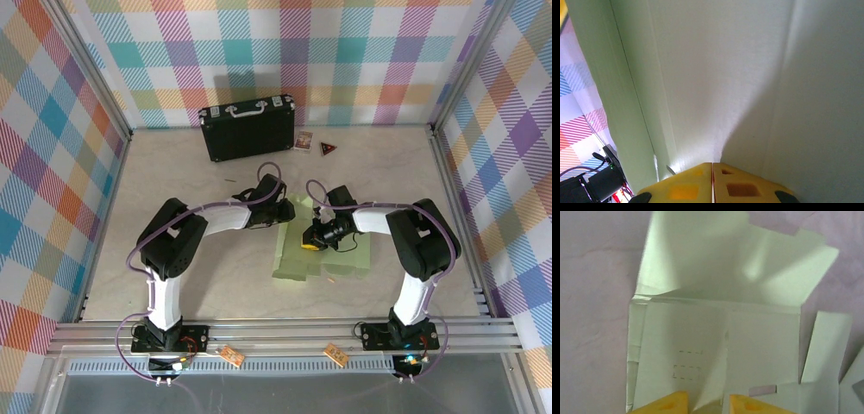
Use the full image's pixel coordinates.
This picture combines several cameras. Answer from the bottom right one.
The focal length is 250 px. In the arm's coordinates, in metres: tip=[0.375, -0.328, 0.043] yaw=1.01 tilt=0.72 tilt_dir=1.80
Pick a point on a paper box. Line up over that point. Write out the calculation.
Paper box: pixel (718, 345)
Spot straight below the gripper: (694, 399)
Gap right in the image ≈ 0.012 m
Gap up in the image ≈ 0.022 m
Image right, in the arm's axes = (cos(yaw), sin(yaw)) = (cos(1.01), sin(1.01)) = (0.532, 0.847)
Image up, in the arm's axes = (-sin(yaw), cos(yaw)) = (-0.847, 0.532)
Move = gap right × image right + gap up × image up = 0.012 × (0.532, 0.847) + 0.022 × (-0.847, 0.532) = (-0.012, 0.022) m
Target = tip + move = (0.375, -0.328) + (-0.012, 0.022) = (0.363, -0.306) m
Length of the move = √((-0.012)² + 0.022²) = 0.025 m
Lined up before the move (within 0.02 m)? 0.025 ≥ 0.02, so no
